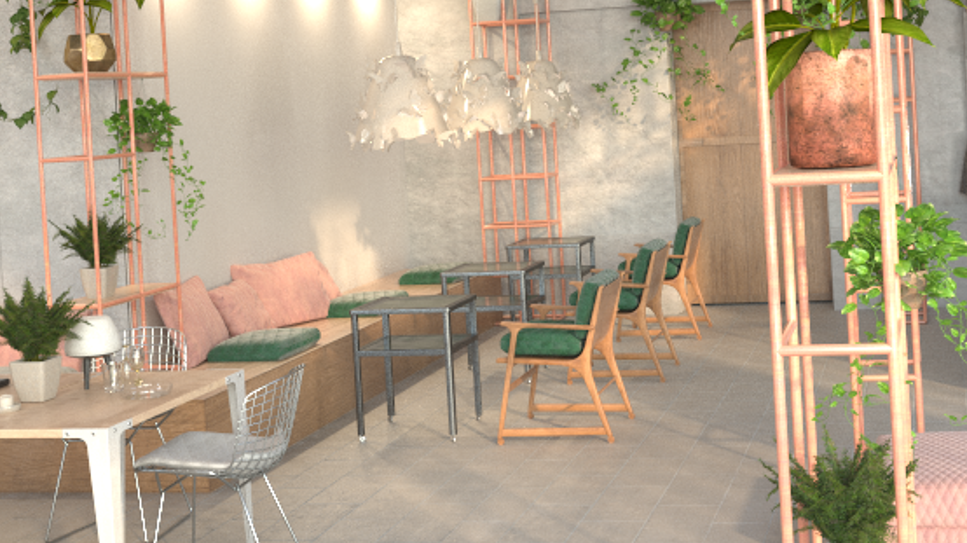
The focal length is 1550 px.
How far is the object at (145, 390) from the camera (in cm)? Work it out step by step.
Opposite edges: (123, 390), (166, 394)
Physical size ≈ 18.0 cm
Apparent size = √((166 - 123)² + (394 - 390)²) = 43 px
Depth = focal length · physical size / apparent size = 1550 · 18.0 / 43 = 648.8 cm
